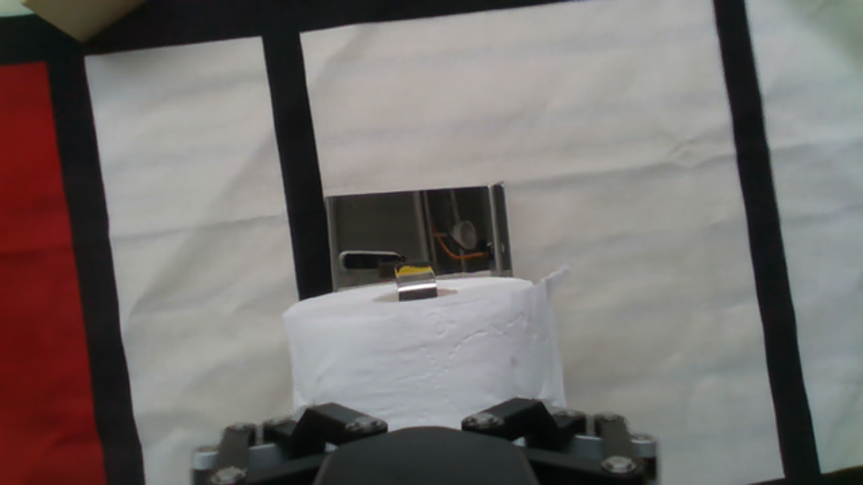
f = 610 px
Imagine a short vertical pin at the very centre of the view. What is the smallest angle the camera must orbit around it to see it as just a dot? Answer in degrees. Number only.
4
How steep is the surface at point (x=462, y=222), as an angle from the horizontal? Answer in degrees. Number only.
1
